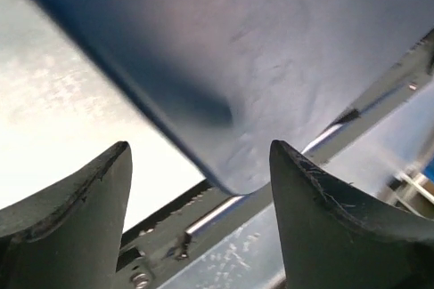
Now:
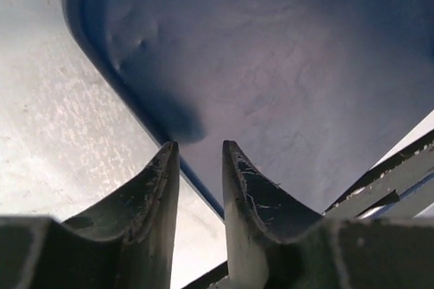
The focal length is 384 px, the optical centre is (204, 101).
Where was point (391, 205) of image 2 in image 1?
[351, 122]
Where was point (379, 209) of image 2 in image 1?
[338, 127]
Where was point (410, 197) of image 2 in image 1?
[370, 114]
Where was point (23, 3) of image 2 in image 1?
out of view
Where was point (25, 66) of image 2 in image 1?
out of view
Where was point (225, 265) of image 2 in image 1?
[189, 192]
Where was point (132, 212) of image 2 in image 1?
on the gripper
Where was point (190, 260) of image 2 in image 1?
[152, 192]
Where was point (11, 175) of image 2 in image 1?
out of view
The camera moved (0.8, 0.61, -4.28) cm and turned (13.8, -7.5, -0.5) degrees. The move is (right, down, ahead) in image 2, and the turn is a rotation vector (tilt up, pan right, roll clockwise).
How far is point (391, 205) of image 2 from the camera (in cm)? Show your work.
In image 1: (351, 122)
Lens distortion: small
With the camera's turn undone = (351, 122) rotated by (-13.8, 7.5, 0.5) degrees = (420, 224)
Shift in x = 420 - 391 = 29 px
Pixels from centre = 420 - 204 = 216 px
Depth = (focal length * move right - pixels from centre * move ahead) / shift = (384 * 0.8 - 216 * (-4.28)) / 29 = (307.2 - (-924.48)) / 29 = 1231.68 / 29 = 42.5 cm
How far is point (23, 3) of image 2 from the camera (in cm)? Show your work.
In image 1: out of view, so can't triangulate
Estimated depth ~ 16.2 cm
